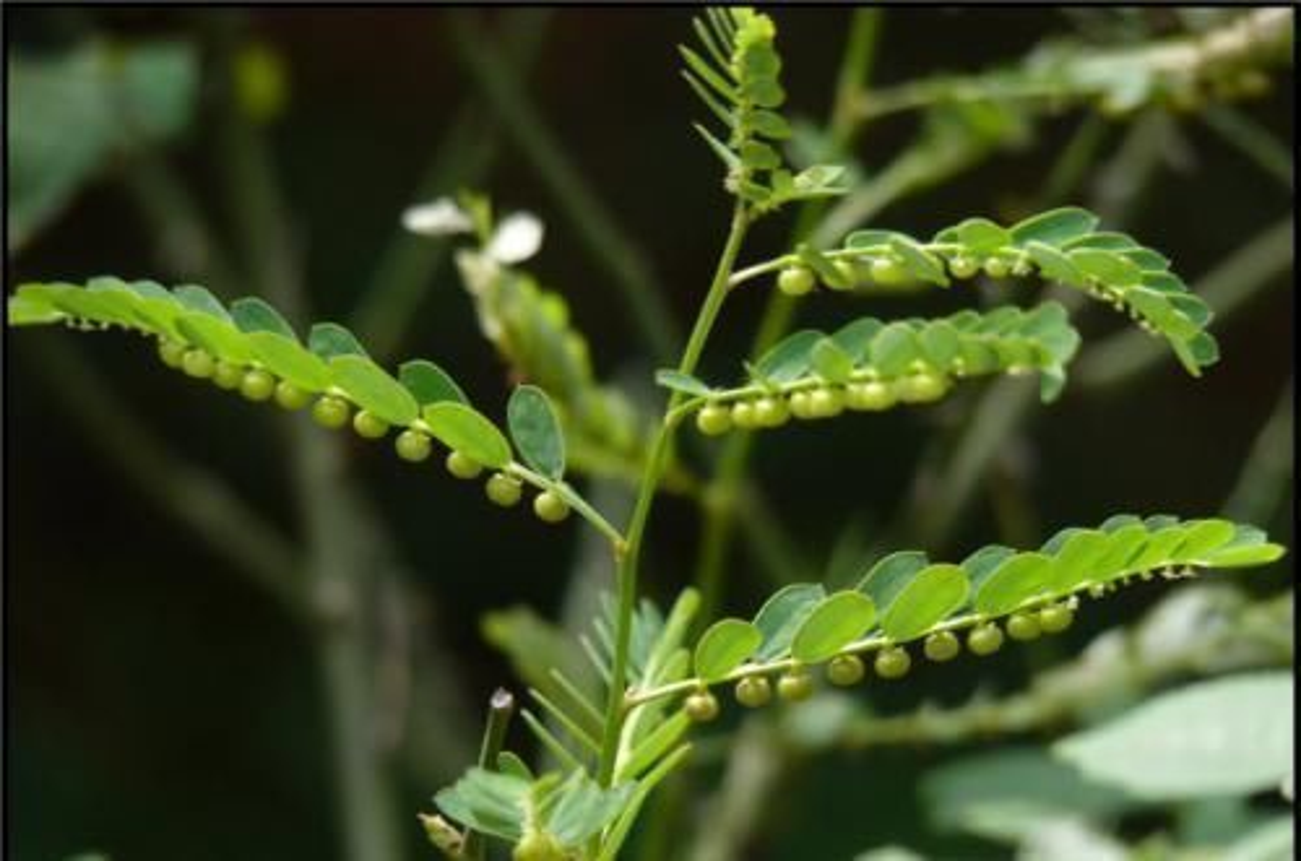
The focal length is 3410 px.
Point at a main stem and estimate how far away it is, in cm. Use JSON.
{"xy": [646, 495], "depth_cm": 27.9}
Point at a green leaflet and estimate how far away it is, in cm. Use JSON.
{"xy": [537, 430], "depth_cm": 29.5}
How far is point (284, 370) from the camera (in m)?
0.292
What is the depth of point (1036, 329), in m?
0.294
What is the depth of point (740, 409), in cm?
29.2
